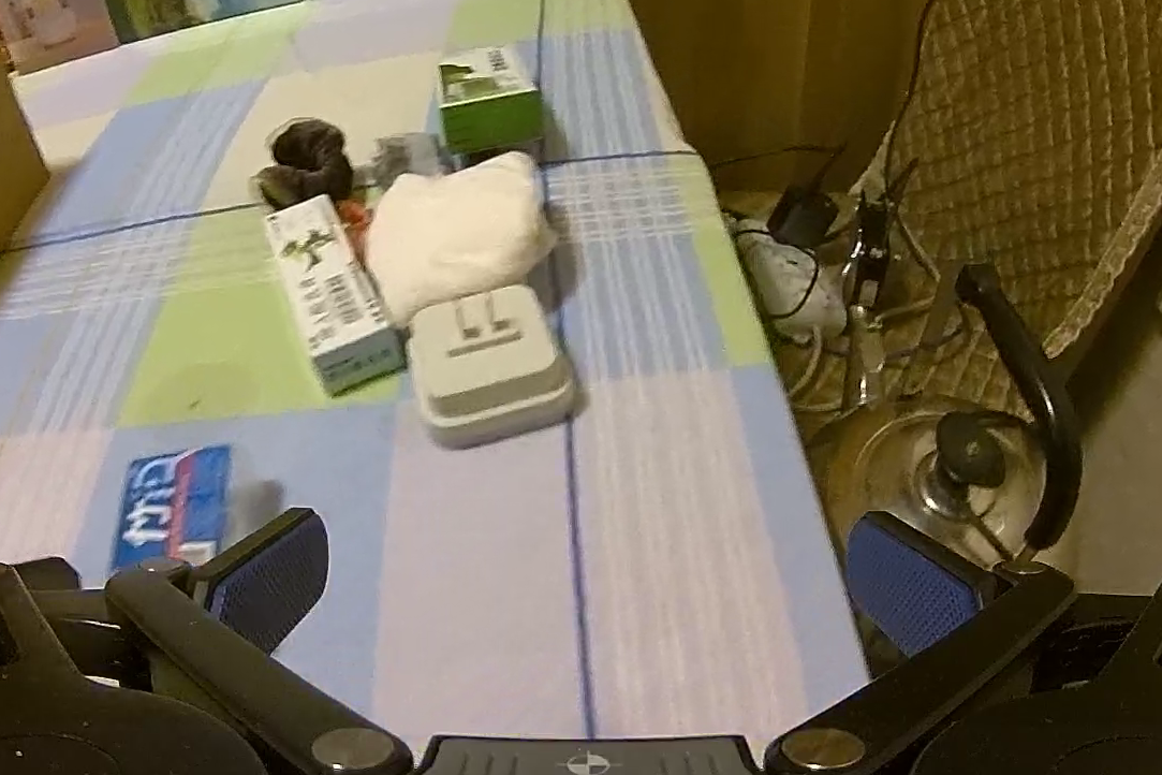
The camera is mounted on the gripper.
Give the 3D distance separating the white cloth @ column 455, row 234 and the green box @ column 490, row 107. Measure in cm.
11.1 centimetres
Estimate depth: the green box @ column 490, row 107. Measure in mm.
443 millimetres
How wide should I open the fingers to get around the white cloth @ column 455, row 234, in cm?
8.7 centimetres
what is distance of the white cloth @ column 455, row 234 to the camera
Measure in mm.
368 millimetres
